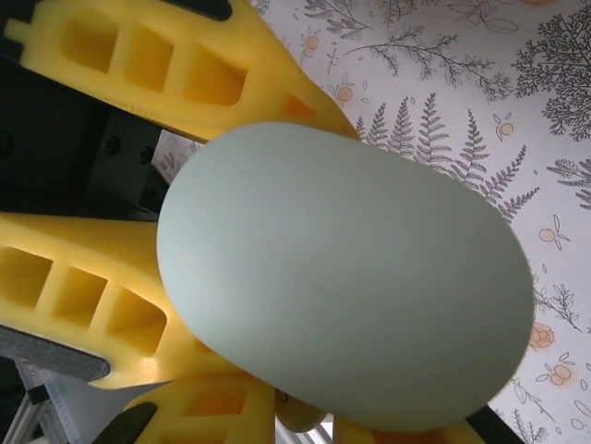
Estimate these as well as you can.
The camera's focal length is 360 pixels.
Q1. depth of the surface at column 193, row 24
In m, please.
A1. 0.064

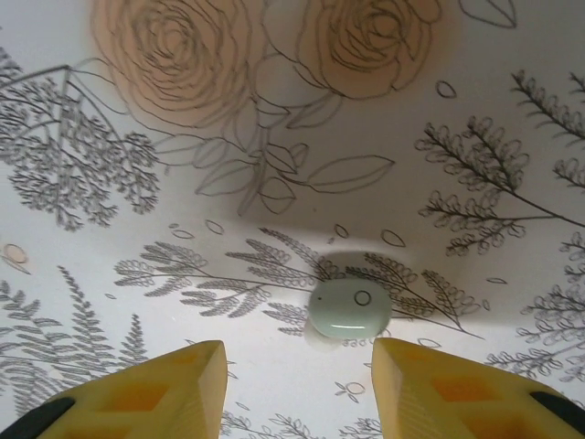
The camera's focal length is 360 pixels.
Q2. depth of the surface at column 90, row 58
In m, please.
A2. 0.083

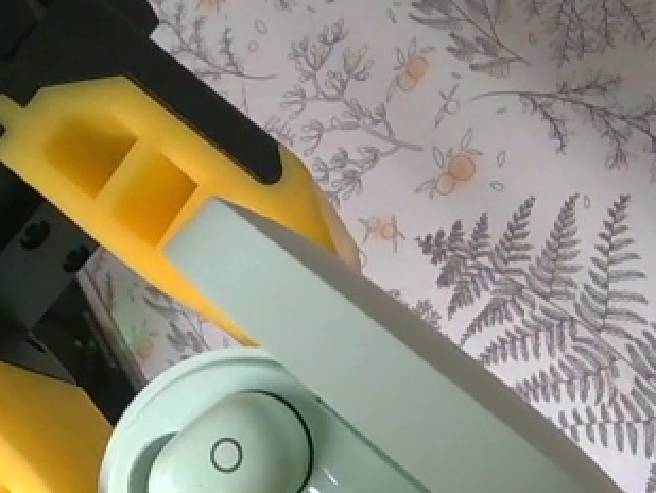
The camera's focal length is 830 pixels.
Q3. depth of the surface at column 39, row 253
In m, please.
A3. 0.160

